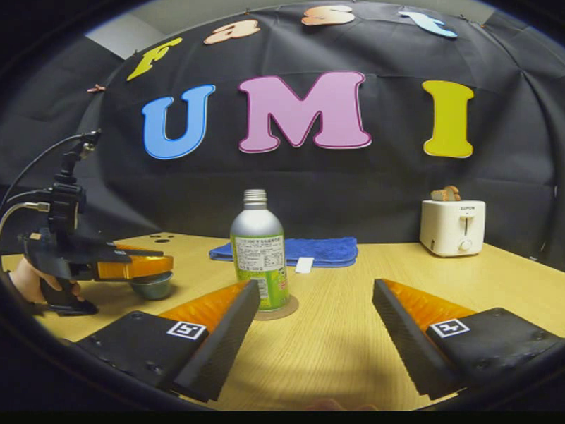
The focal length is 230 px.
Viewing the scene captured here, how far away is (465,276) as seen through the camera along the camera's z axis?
0.284 metres

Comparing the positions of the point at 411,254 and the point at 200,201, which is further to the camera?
the point at 200,201

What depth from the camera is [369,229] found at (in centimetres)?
61.1

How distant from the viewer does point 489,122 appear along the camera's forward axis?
384 millimetres

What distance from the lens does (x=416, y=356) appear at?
64 mm

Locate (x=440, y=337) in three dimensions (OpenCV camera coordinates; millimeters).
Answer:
(59, 59, 59)

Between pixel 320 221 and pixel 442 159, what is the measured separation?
404mm

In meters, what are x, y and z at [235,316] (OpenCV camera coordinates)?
(-0.027, 0.062, 0.106)

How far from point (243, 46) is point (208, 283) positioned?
2.532 feet

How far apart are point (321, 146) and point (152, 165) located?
1.875ft

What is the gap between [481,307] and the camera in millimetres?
179

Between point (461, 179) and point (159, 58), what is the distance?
1.173 metres

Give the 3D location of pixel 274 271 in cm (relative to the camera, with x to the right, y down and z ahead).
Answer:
(-1.2, 8.1, 26.0)

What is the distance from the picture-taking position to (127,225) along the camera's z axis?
26.94 inches

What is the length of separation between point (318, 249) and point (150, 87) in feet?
2.848

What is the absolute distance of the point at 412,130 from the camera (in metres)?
0.486

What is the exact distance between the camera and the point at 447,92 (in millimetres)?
408

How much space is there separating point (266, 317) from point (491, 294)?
324 millimetres

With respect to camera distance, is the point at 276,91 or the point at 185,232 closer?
the point at 276,91

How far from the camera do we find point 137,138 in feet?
2.144

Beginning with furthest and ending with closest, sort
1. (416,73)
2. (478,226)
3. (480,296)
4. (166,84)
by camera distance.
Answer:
(166,84) > (416,73) > (478,226) > (480,296)

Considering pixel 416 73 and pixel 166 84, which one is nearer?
pixel 416 73

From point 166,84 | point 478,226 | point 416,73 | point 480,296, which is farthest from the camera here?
point 166,84
